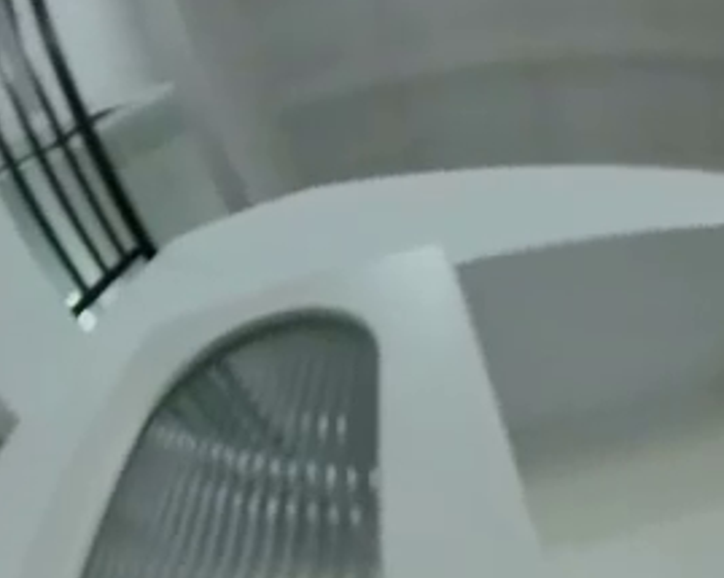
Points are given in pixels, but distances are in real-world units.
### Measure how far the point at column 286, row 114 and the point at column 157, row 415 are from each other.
~4.027 metres

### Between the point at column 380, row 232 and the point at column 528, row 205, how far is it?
~0.442 metres

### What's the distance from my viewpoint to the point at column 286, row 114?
~3.897 metres

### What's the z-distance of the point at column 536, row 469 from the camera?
~0.384 metres

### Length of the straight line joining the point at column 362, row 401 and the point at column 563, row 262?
~0.233 metres

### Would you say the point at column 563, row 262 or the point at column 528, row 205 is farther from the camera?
The point at column 528, row 205

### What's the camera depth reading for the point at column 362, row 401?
~0.214 metres

